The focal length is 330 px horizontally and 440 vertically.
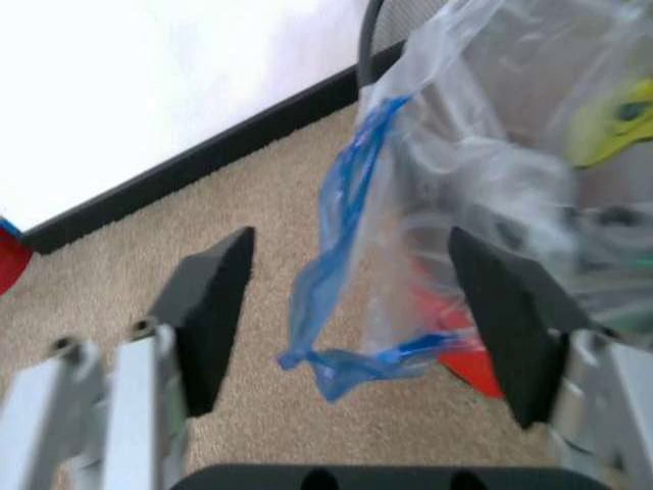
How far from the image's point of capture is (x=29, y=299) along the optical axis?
558 millimetres

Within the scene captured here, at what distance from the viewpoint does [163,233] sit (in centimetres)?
53.7

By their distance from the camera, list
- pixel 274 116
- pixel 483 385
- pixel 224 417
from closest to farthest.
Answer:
pixel 483 385 → pixel 224 417 → pixel 274 116

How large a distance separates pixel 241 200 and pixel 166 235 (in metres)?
0.132

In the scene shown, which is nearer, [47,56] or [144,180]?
[47,56]

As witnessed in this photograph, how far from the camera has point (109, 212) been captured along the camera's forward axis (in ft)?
1.849

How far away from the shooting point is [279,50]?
1.520ft

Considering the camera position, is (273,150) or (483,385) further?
(273,150)

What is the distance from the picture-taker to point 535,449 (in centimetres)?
31.9

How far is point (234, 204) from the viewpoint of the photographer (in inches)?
20.52

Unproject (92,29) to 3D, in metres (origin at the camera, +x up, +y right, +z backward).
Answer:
(0.199, -0.283, -0.398)

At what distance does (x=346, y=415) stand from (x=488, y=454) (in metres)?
0.146

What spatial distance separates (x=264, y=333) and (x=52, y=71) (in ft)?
1.208

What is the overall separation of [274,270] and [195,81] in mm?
230

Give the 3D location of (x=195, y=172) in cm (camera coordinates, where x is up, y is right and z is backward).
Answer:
(9.4, -21.6, -55.1)

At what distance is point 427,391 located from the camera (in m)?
0.361

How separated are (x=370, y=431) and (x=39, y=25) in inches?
20.34

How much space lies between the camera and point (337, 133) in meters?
0.527

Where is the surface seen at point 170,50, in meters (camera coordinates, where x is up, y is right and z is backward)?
(0.194, -0.202, -0.432)

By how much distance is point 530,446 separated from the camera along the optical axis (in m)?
0.322

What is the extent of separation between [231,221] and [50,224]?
0.323m

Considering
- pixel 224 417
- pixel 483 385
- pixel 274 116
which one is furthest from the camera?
pixel 274 116

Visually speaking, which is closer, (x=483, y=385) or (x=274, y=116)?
(x=483, y=385)
